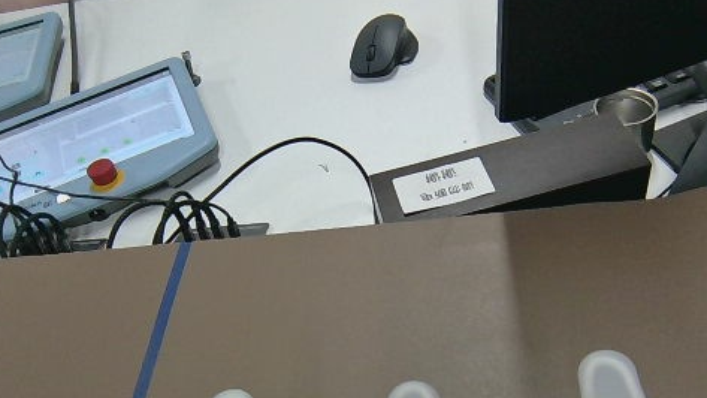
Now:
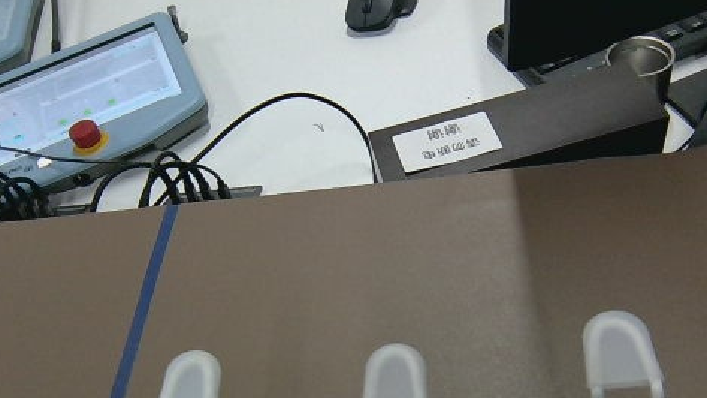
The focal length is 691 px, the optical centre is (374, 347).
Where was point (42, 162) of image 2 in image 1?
[61, 198]
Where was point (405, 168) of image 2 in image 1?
[404, 209]
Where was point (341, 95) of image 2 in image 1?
[345, 139]
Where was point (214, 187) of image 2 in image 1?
[224, 224]
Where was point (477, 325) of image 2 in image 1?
[469, 358]
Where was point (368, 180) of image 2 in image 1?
[369, 220]
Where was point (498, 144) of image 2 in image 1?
[491, 188]
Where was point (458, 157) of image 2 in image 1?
[454, 200]
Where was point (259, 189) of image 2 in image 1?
[266, 226]
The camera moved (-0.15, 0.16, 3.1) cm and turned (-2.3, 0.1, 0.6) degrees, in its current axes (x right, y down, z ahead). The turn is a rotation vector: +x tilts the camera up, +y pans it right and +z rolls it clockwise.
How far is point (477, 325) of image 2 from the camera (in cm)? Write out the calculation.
Same point in image 1: (469, 358)
Lens distortion: small
Corrected for the turn = (469, 358) rotated by (2.3, -0.1, -0.6) degrees = (468, 329)
Parallax in x = 468 - 477 = -9 px, too small to triangulate
Estimated depth ~ 41.1 cm
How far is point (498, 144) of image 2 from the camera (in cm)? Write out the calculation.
Same point in image 1: (491, 188)
Lens distortion: small
Corrected for the turn = (491, 188) rotated by (2.3, -0.1, -0.6) degrees = (489, 157)
Parallax in y = 157 - 144 = 13 px
Pixels from centre = 157 - 347 = -190 px
Depth = (focal length * move down - pixels from centre * move ahead) / parallax = (691 * 0.16 - (-190) * 3.1) / 13 = (110.56 - (-589)) / 13 = 699.56 / 13 = 53.8 cm
